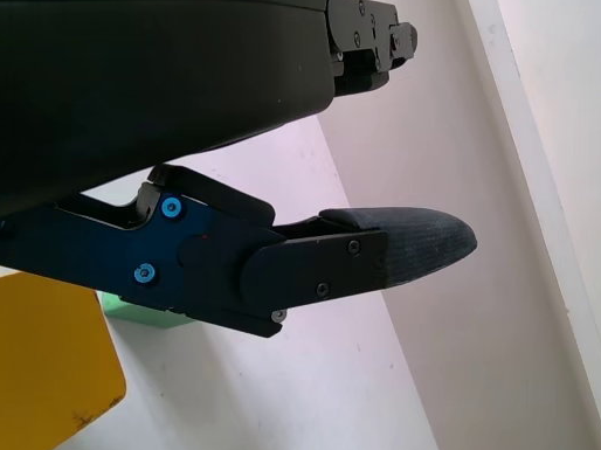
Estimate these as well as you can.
Prompt: Which is further off, point (x=561, y=95) or point (x=12, y=369)?
Response: Point (x=561, y=95)

Prompt: camera to point (x=60, y=360) longer than camera to point (x=153, y=368)?
Response: No

Prompt: When you look at this photo, can you tell me which of the two, point (x=154, y=334) or point (x=118, y=448), is positioned farther away from the camera that took it?
Response: Point (x=154, y=334)

Prompt: From where this photo was taken, how far away is point (x=30, y=290)? I need it in cm.
Response: 10.7 centimetres

